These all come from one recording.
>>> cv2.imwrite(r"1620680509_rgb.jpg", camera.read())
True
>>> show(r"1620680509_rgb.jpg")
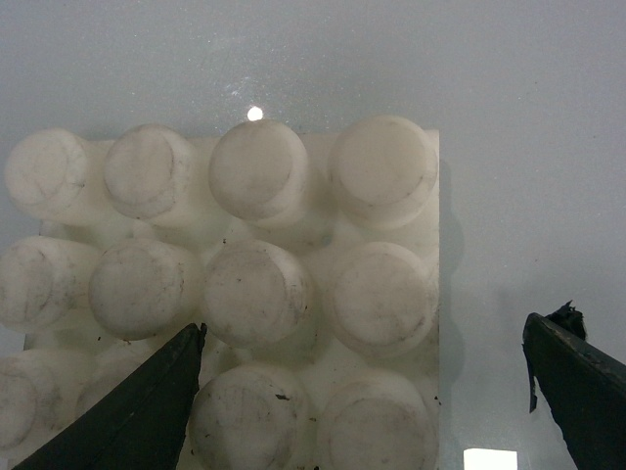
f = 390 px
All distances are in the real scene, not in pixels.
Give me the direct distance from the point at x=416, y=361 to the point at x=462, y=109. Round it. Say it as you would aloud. Eight centimetres
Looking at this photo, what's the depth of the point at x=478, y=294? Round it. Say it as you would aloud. Eleven centimetres
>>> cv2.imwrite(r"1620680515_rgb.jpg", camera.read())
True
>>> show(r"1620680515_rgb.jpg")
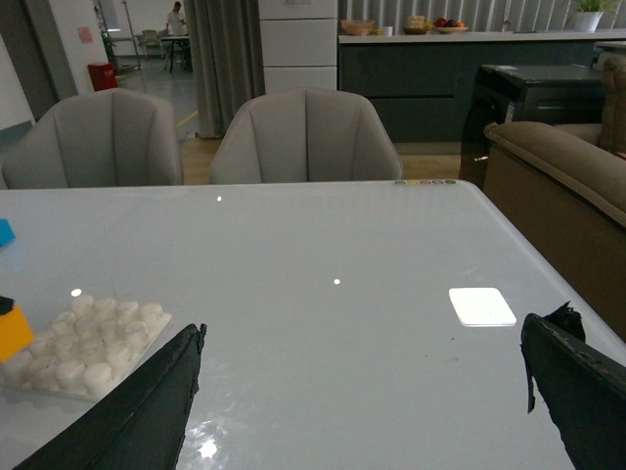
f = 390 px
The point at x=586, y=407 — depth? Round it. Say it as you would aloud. Eight centimetres
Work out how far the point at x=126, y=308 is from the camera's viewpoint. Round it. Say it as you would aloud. Forty-seven centimetres
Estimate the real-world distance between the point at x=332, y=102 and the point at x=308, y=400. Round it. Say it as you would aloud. Eighty-one centimetres
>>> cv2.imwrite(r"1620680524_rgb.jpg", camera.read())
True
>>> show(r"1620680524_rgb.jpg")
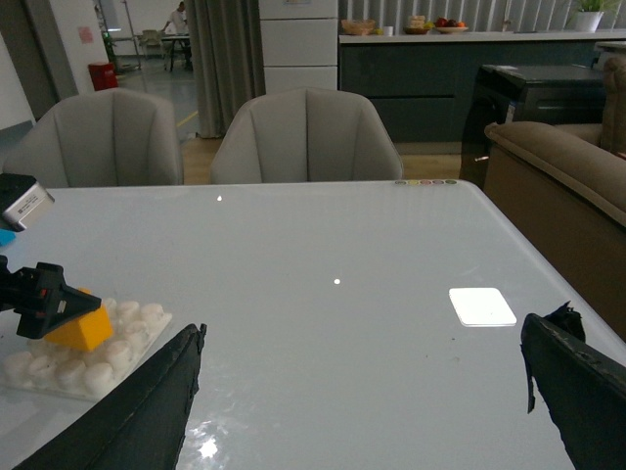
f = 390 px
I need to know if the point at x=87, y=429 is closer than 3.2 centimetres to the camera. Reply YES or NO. NO
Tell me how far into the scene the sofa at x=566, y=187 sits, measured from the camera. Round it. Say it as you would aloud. One hundred thirteen centimetres
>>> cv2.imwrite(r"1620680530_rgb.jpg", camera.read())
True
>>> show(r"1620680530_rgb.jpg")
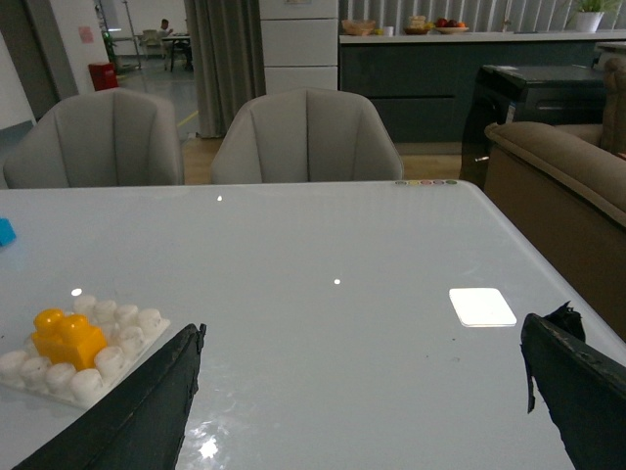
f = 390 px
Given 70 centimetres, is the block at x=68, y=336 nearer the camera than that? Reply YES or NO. YES
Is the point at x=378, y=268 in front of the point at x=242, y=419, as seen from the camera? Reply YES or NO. NO
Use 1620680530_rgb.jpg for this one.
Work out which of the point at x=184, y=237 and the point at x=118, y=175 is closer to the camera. The point at x=184, y=237
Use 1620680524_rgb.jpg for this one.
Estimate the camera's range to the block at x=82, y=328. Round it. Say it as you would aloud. Thirty-eight centimetres
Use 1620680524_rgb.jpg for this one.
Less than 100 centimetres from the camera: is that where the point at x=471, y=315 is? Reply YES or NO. YES
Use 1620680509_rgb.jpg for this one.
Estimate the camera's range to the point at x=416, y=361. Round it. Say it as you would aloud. Ten centimetres
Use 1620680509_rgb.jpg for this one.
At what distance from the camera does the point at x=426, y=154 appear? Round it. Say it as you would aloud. Nine centimetres
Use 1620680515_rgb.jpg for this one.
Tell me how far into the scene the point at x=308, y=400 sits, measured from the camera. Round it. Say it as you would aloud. Thirty-nine centimetres
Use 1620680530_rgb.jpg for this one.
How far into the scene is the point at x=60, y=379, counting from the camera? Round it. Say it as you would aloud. Thirty-eight centimetres
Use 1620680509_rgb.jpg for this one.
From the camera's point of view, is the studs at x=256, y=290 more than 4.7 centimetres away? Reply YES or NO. YES
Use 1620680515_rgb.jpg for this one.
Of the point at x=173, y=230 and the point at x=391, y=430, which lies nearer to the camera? The point at x=391, y=430
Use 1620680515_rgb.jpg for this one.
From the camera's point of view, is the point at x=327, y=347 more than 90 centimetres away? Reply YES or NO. NO
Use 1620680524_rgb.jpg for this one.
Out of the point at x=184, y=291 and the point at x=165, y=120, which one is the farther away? The point at x=165, y=120
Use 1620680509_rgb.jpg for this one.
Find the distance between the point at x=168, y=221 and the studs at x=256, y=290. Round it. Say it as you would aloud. Four centimetres
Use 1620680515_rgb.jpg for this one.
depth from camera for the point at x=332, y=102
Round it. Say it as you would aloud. One hundred one centimetres
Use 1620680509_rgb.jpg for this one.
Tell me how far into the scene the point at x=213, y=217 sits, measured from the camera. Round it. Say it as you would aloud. Eleven centimetres
